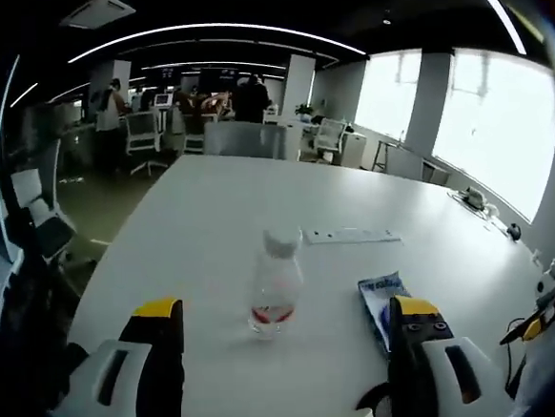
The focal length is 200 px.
Along the camera's viewing axis, the surface at <311, 253> is 40.6 centimetres out.
The surface at <302, 381> has a depth from the camera of 18.2 centimetres.
In camera coordinates, the surface at <364, 85> has a depth of 351.1 centimetres.
Relative to the camera, the surface at <206, 117> sits at a depth of 198.7 centimetres.
The surface at <253, 251> appears at a camera distance of 39.0 centimetres.
The image puts the surface at <379, 212> at a depth of 61.9 centimetres.
